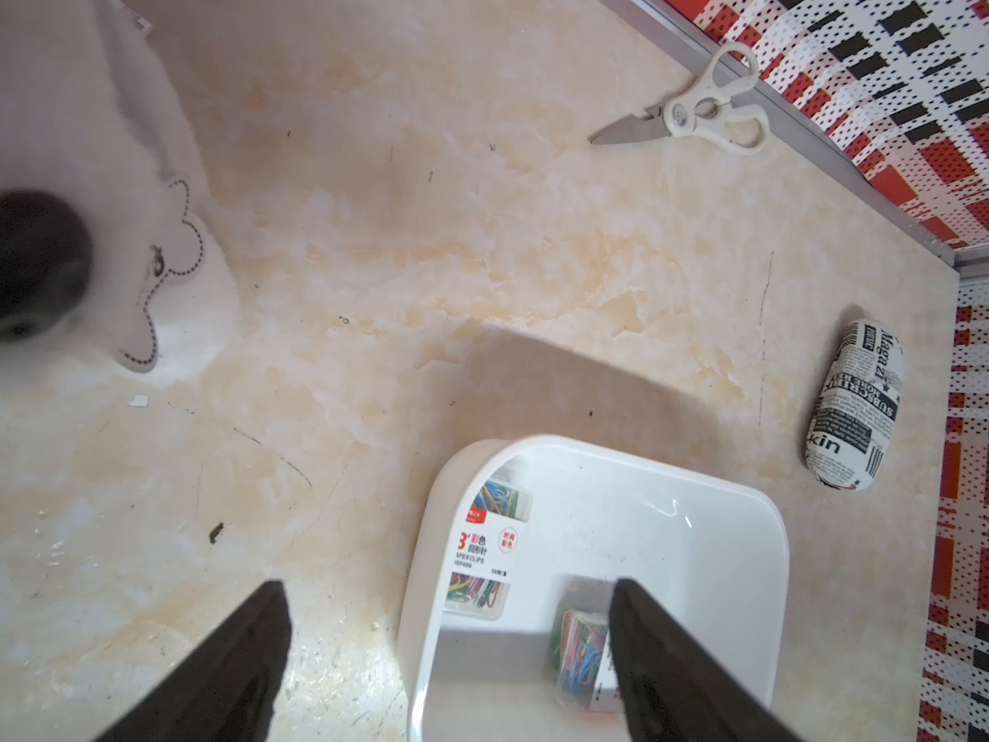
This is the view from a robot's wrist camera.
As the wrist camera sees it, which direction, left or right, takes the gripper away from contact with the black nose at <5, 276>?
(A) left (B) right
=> B
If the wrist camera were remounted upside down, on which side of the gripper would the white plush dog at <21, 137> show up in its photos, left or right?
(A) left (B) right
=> B
